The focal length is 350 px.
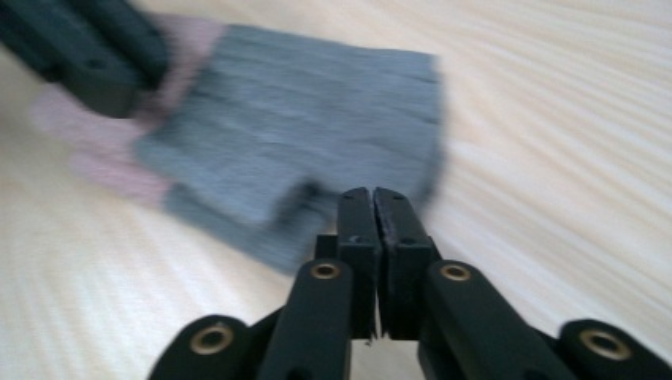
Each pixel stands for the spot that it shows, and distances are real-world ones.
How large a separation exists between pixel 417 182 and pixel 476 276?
78 millimetres

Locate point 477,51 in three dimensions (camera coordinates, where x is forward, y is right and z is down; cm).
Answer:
(18.0, 7.5, -7.3)

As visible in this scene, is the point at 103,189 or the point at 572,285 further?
the point at 103,189

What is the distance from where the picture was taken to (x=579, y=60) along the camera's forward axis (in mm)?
170

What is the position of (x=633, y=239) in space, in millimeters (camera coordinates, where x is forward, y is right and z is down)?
(127, 111, 19)

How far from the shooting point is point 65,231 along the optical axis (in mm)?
161

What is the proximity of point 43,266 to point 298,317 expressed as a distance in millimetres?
157

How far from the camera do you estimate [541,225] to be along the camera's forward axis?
13.3 cm

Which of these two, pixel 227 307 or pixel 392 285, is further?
pixel 227 307

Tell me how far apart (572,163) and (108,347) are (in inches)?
7.99

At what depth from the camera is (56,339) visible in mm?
137

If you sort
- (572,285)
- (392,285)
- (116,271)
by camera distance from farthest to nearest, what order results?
(116,271), (572,285), (392,285)

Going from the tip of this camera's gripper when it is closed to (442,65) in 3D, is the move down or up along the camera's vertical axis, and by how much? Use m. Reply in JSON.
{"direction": "up", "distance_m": 0.071}

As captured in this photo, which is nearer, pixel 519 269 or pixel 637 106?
pixel 519 269

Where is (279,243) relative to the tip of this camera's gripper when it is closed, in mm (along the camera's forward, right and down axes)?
(23, -31, 14)

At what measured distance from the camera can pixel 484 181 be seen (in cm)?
14.4

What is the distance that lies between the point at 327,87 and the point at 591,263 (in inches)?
5.40

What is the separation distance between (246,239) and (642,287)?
0.478 feet

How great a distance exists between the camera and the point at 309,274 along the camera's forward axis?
0.07m

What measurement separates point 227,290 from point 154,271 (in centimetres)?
3.4

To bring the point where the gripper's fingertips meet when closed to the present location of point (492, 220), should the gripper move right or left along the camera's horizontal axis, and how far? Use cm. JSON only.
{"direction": "right", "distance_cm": 5.3}

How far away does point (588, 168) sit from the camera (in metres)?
0.14

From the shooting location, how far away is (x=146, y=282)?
0.14 metres

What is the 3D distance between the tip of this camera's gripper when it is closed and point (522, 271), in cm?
6.6

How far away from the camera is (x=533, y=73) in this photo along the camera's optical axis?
16.9 cm

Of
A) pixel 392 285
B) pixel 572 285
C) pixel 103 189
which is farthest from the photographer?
pixel 103 189

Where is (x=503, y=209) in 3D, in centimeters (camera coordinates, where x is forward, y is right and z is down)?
(13.7, 6.7, 0.8)
